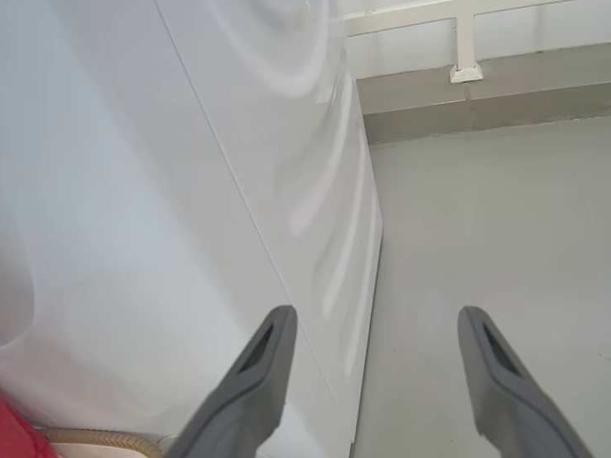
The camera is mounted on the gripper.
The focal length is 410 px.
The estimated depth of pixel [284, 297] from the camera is 0.281 m.
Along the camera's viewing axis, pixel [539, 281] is 0.512 m out.
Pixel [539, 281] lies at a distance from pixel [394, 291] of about 0.200 m.
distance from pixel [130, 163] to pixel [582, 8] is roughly 1.088 m
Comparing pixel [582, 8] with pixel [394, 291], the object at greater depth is pixel [582, 8].
